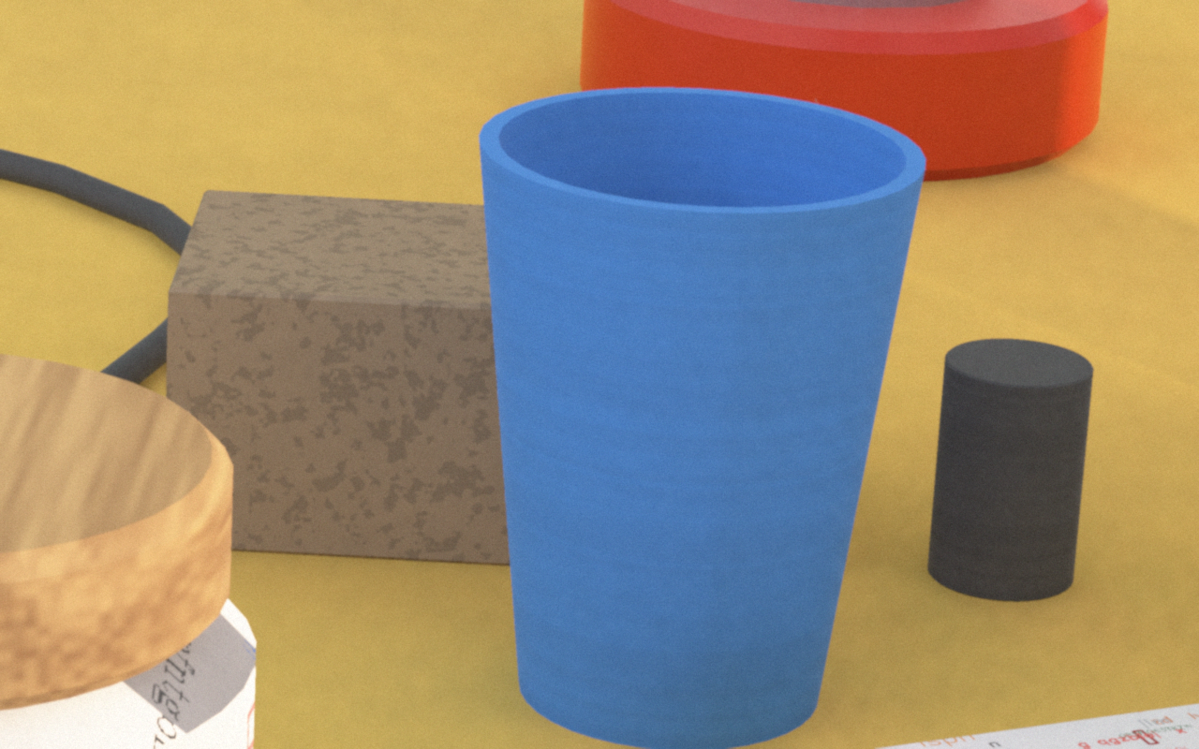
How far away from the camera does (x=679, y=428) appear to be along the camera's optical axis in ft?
2.10

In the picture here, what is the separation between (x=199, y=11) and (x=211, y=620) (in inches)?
27.47

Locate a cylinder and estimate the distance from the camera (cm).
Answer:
(1010, 469), 72.2 cm

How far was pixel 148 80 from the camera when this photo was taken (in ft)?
3.33

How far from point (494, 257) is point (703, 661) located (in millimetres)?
70

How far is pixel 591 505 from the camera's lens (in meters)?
0.65

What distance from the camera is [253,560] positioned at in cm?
73.0

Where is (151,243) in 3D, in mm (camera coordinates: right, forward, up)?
(-94, 895, 27)

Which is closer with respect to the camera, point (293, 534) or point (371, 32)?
point (293, 534)

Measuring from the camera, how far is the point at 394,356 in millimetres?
720

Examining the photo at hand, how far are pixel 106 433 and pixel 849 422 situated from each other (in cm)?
26.3

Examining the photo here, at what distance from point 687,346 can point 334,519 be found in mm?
116

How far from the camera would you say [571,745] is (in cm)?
66.4

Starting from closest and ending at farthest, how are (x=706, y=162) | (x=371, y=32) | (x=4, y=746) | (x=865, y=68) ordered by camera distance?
(x=4, y=746) → (x=706, y=162) → (x=865, y=68) → (x=371, y=32)

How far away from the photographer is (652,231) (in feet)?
2.06

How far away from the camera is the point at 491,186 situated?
0.65 meters

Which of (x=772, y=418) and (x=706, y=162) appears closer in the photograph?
(x=772, y=418)

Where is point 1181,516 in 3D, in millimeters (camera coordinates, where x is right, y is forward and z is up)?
(105, 774, -26)
